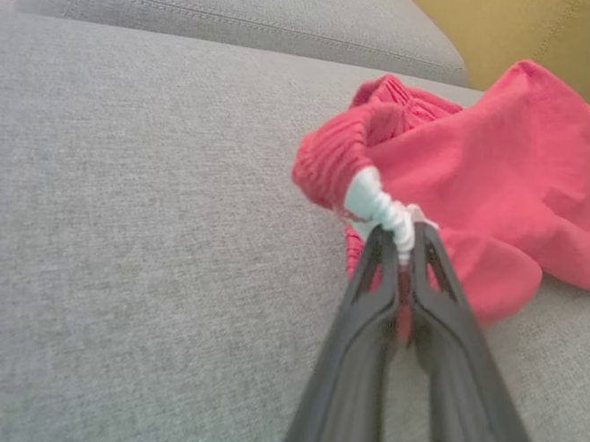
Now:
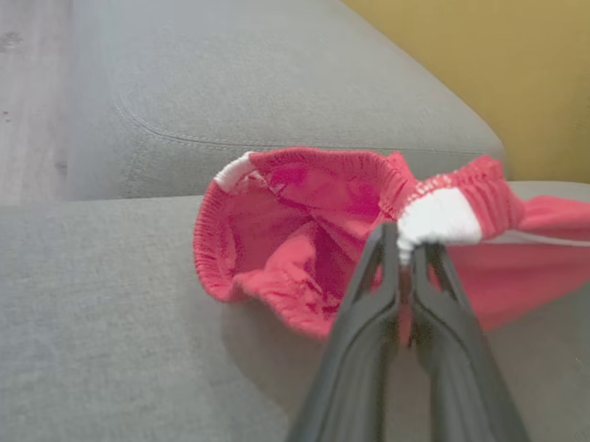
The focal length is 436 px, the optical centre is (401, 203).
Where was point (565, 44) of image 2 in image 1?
out of view
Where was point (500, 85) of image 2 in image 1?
[470, 6]
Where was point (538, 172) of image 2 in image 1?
hidden
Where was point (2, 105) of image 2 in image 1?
out of view
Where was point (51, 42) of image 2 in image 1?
out of view
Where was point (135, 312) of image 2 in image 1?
[4, 62]
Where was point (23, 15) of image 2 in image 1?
out of view
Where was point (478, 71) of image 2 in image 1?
out of view
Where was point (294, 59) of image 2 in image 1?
out of view
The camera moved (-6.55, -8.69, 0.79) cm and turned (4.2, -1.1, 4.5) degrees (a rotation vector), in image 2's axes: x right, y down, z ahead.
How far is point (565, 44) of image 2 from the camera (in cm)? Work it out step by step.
Match in image 1: out of view, so can't triangulate
Depth by eye ≈ 66.9 cm
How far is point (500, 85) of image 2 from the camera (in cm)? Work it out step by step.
Match in image 1: (470, 6)
Lens distortion: small
Corrected for the turn = (470, 6) rotated by (-4.2, 1.1, -4.5) degrees = (462, 38)
Shift in y = 38 - 85 = -47 px
Pixels from centre = 38 - 203 = -165 px
Depth = (focal length * move down - pixels from centre * move ahead) / shift = (436 * (-8.69) - (-165) * 0.79) / (-47) = (-3788.84 - (-130.35)) / (-47) = -3658.49 / (-47) = 77.8 cm
